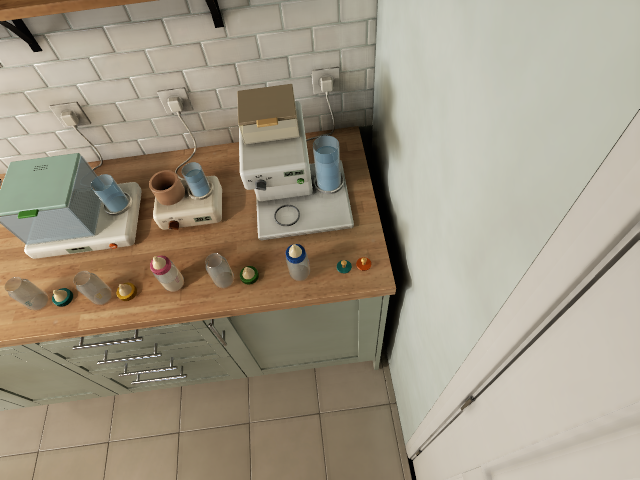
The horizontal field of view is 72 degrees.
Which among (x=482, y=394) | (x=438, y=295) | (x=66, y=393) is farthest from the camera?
(x=66, y=393)

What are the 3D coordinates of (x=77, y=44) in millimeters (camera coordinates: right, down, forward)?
(-636, -513, 1146)

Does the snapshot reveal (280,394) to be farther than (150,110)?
Yes

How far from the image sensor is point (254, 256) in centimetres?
124.6

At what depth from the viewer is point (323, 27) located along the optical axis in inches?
46.66

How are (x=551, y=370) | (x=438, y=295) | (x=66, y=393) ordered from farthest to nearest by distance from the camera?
(x=66, y=393)
(x=438, y=295)
(x=551, y=370)

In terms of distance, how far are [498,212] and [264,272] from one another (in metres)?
0.763

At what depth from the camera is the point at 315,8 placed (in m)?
1.139

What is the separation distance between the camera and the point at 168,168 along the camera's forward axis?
57.15 inches

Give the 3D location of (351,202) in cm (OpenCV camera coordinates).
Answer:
(9.5, -11.4, 132.4)

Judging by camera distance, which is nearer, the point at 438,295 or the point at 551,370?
the point at 551,370

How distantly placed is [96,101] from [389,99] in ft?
2.821

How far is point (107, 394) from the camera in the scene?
1.797 m

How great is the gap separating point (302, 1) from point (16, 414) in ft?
6.855

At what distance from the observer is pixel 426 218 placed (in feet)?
3.101

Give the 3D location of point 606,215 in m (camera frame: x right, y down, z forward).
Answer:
(0.237, -0.020, 0.361)

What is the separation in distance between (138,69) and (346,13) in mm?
596

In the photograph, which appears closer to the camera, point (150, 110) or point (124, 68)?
point (124, 68)

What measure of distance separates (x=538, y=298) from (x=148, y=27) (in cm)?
112.2

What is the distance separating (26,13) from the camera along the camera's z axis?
2.870 ft

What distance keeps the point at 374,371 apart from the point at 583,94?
5.683 ft

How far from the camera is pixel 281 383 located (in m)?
1.949

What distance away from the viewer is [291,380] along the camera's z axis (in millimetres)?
1953
